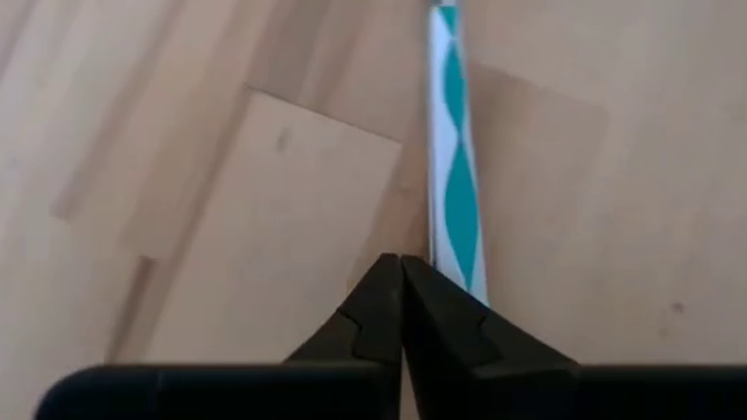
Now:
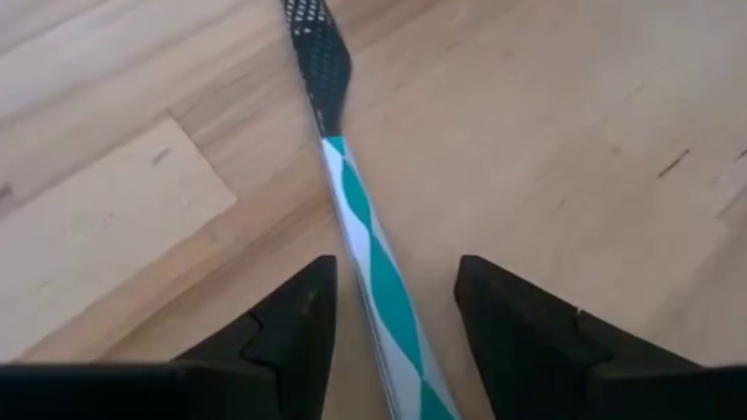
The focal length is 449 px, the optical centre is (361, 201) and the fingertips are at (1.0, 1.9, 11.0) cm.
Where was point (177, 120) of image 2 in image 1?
[267, 92]
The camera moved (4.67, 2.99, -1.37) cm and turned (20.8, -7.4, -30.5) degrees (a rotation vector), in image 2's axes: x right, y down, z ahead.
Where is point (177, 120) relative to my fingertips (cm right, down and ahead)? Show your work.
Same point in image 1: (267, 92)
Lens distortion: small
Corrected for the turn = (267, 92) rotated by (-20.8, 7.4, 30.5) degrees = (350, 234)
Disparity in x = 350 - 177 = 173 px
Pixels from centre = 350 - 361 = -11 px
Depth = (focal length * move right - pixels from centre * move ahead) / disparity = (449 * 4.67 - (-11) * (-1.37)) / 173 = (2096.83 - 15.07) / 173 = 2081.76 / 173 = 12.0 cm
Right of the camera = (x - centre x) * depth / focal length = (177 - 361) * 12.0 / 449 = -4.9 cm
Down from the camera = (y - centre y) * depth / focal length = (120 - 201) * 12.0 / 449 = -2.2 cm
Offset = (right, down, depth) - fingertips = (-4.9, -2.2, 12.0) - (1.0, 1.9, 11.0) = (-5.9, -4.1, 1.0) cm
Between the fingers? no
